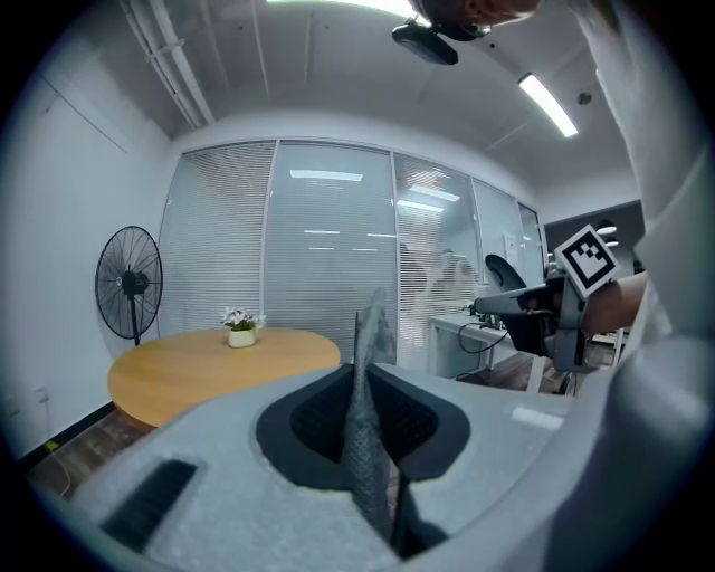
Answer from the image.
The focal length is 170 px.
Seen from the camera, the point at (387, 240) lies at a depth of 1397 millimetres.
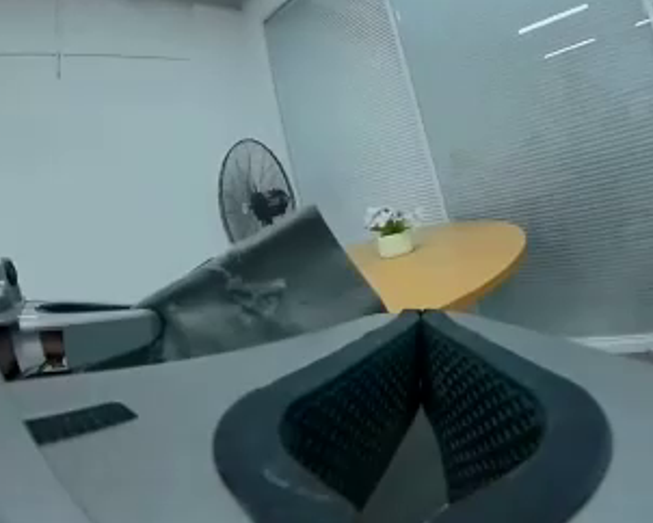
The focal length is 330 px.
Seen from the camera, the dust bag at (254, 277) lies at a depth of 274 millimetres.
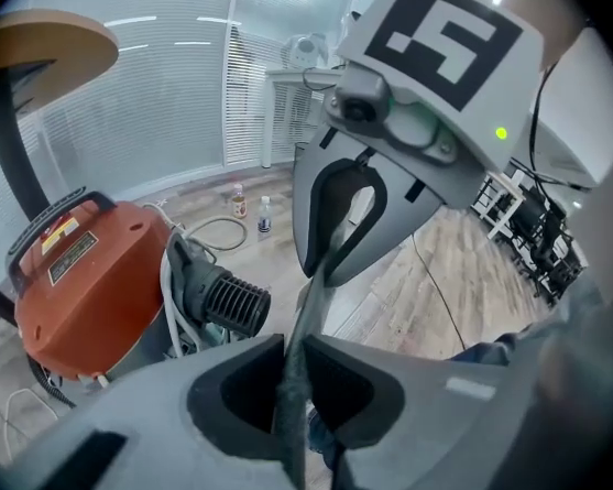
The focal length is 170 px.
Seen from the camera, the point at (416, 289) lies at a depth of 734 millimetres.
